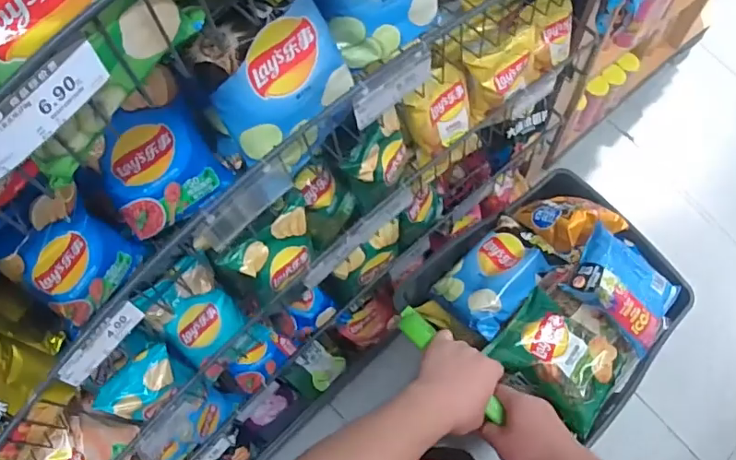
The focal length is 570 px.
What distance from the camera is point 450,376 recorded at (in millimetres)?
550

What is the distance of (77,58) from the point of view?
280 mm

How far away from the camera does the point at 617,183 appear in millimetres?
1607

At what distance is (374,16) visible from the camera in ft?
1.952

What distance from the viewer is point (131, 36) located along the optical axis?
12.12 inches

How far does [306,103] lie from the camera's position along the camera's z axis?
54.8cm

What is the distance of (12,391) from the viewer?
0.420 meters

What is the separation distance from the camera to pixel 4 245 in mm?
431
